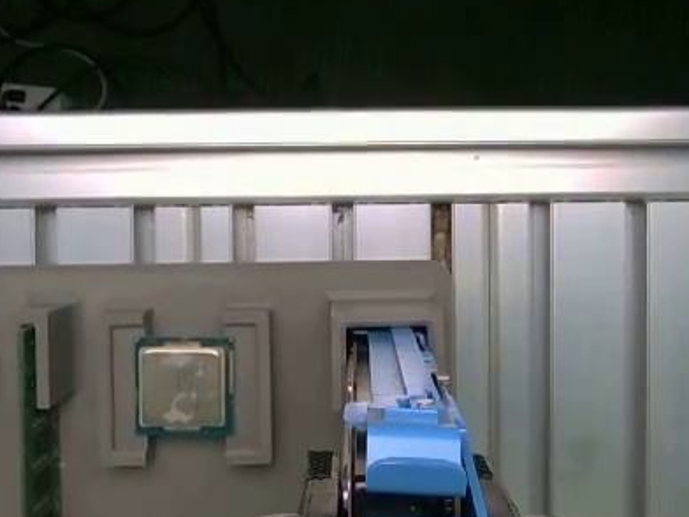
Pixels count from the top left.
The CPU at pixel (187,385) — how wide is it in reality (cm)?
I'd estimate 3.6 centimetres.
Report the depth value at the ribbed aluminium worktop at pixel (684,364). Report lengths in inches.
The depth is 11.2 inches.
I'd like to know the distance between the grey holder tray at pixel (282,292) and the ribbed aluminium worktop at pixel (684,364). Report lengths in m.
It's about 0.168 metres.
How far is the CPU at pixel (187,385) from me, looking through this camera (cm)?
I'd say 26.0 centimetres.
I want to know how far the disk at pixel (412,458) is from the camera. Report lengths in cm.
Approximately 12.7 centimetres.
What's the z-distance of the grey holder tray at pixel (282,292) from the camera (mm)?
Close to 273 millimetres.
